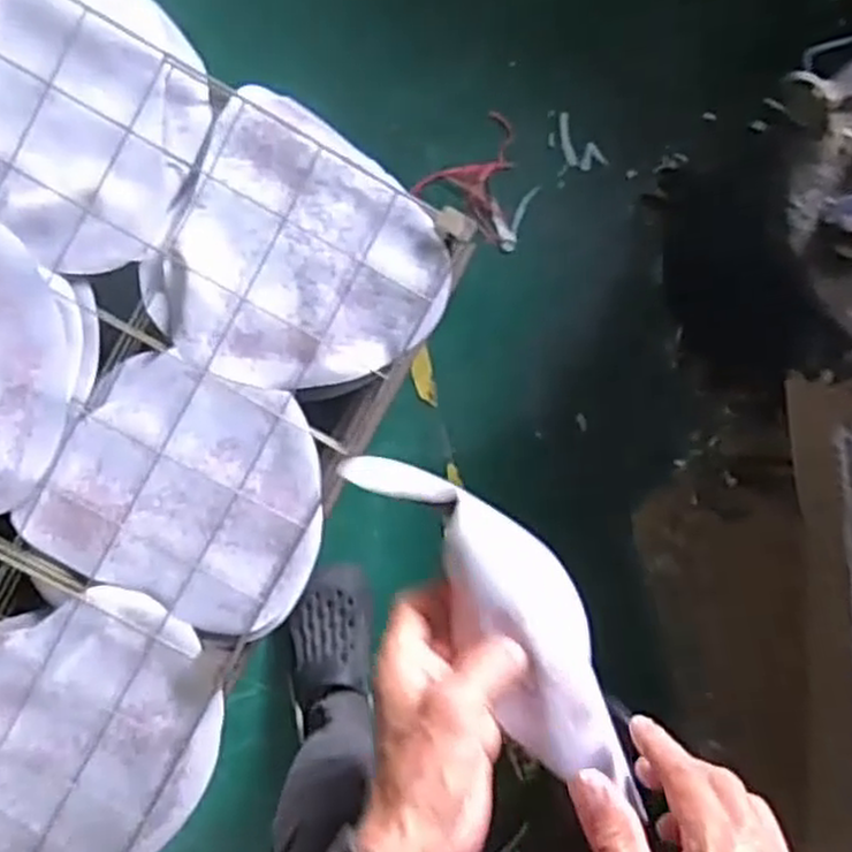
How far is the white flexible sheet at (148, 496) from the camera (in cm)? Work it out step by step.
Edges: (66, 439), (316, 559)
True span ≈ 32.8 cm
Apparent span = sqrt((316 - 66)^2 + (559 - 439)^2) = 277 px
Focal length ≈ 860 px
Depth = focal length * true span / apparent span = 860 * 32.8 / 277 = 101.8 cm
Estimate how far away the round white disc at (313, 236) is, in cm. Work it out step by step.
Edges: (191, 196), (438, 325)
True span ≈ 32.5 cm
Apparent span = sqrt((438 - 191)^2 + (325 - 196)^2) = 279 px
Depth = focal length * true span / apparent span = 860 * 32.5 / 279 = 100.2 cm
